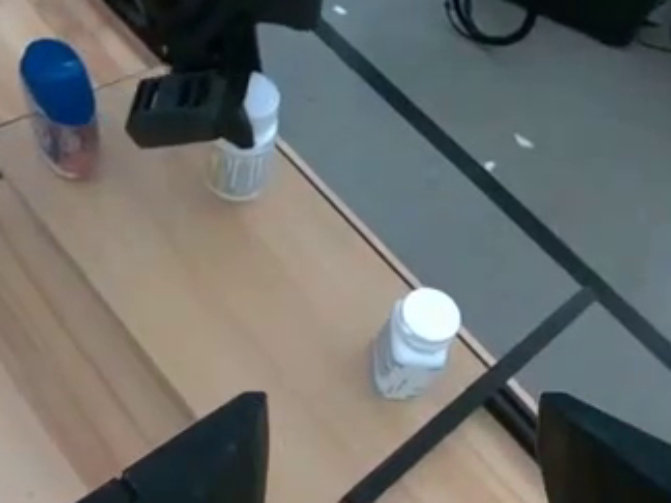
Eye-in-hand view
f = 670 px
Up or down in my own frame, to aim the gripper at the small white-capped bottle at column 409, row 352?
Down

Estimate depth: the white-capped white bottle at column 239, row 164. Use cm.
48.6 centimetres

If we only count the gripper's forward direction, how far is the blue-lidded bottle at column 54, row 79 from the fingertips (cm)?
37.5 centimetres

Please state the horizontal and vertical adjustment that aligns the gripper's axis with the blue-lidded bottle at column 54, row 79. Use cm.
20.6 centimetres left / 3.8 centimetres up

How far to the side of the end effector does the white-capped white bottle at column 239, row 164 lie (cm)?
8.8 centimetres left

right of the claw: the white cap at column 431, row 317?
Yes

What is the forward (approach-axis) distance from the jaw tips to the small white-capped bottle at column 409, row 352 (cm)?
29.9 centimetres

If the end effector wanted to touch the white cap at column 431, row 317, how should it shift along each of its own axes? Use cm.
4.3 centimetres right / 10.3 centimetres down / 29.9 centimetres forward

